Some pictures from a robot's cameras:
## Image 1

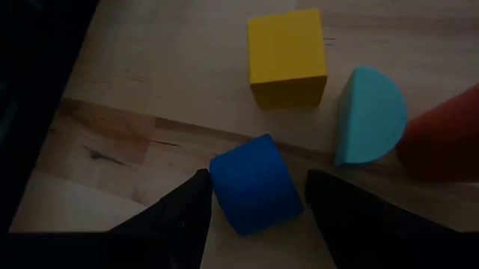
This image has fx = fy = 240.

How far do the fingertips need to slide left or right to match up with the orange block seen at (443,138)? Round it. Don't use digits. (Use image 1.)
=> right: five centimetres
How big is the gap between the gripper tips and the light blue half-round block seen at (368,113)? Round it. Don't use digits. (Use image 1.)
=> five centimetres
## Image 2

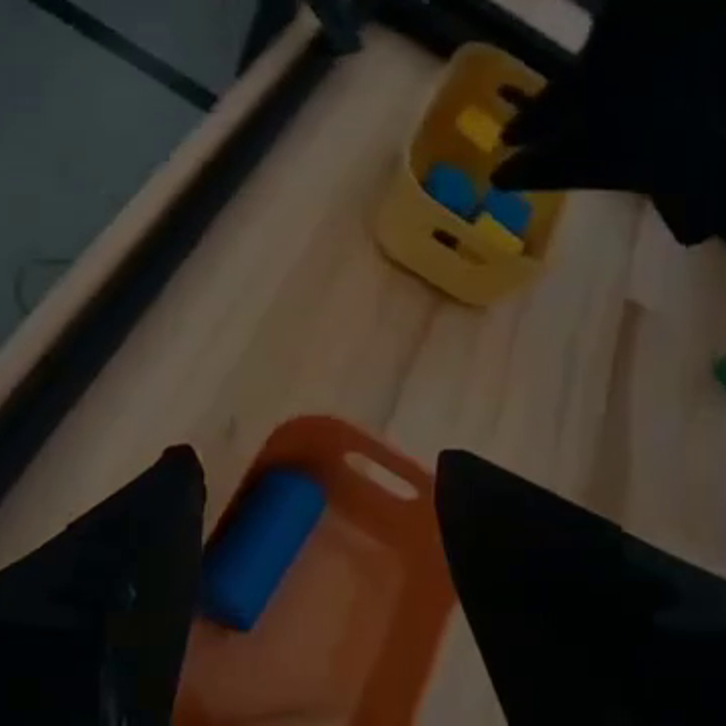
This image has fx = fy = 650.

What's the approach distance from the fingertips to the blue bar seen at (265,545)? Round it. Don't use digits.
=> twelve centimetres
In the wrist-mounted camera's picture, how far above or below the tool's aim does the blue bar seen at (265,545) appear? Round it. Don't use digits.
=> down: nine centimetres
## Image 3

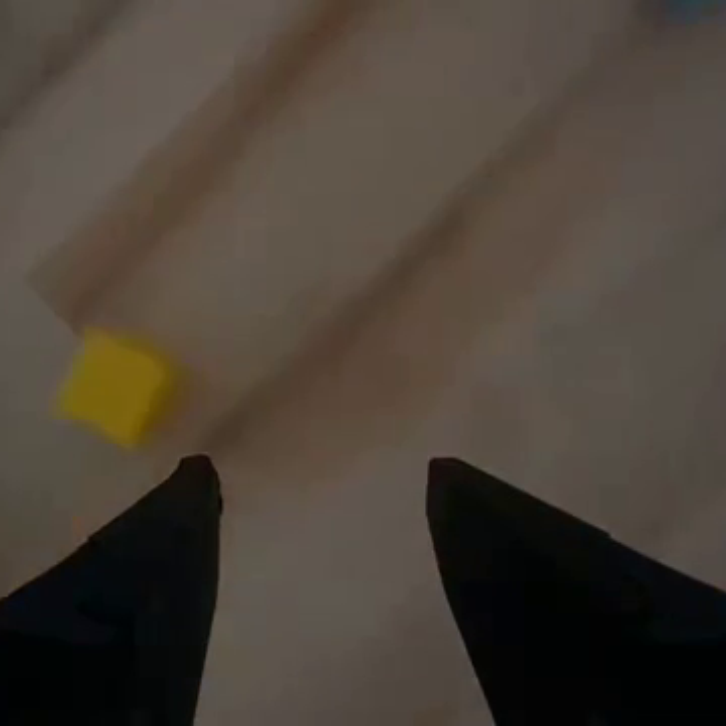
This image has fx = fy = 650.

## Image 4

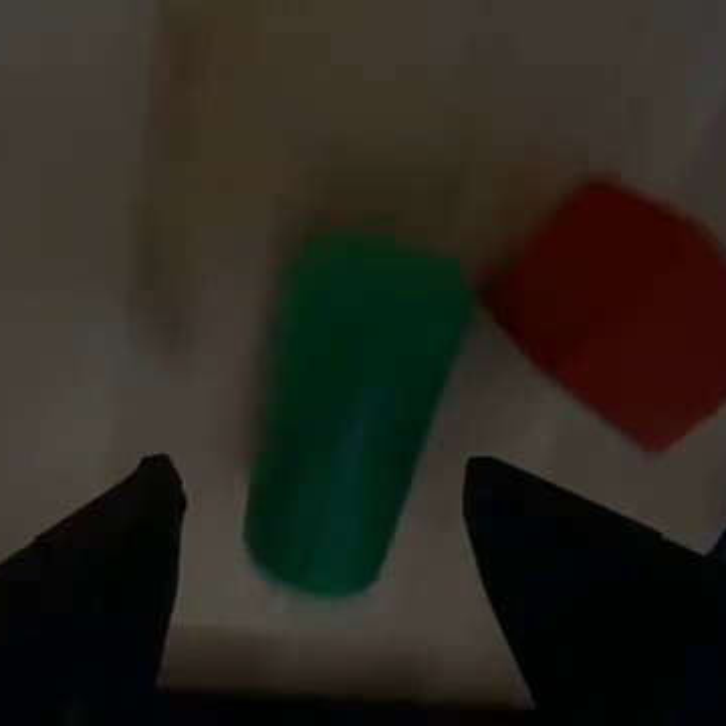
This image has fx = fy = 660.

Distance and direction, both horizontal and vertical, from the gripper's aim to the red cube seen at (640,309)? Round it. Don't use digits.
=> right: five centimetres and up: three centimetres
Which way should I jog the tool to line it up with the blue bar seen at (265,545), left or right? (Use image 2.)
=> left
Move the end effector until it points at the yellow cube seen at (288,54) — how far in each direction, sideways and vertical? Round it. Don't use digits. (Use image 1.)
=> right: one centimetre and up: five centimetres
